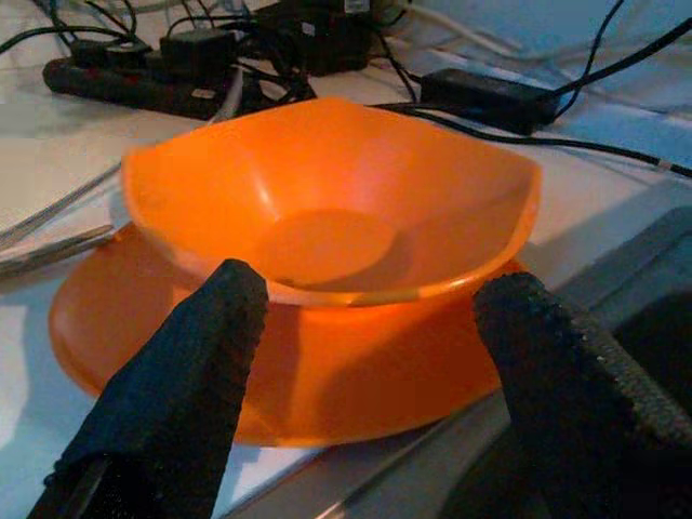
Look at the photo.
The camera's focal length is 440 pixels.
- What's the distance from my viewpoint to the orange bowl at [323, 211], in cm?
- approx. 27.3 centimetres
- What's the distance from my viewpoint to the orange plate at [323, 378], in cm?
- approx. 17.7 centimetres
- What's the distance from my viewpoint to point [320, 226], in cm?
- approx. 26.2 centimetres
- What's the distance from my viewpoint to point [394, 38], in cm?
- approx. 55.8 centimetres
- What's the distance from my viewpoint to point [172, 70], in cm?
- approx. 41.1 centimetres
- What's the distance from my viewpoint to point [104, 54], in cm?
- approx. 46.7 centimetres
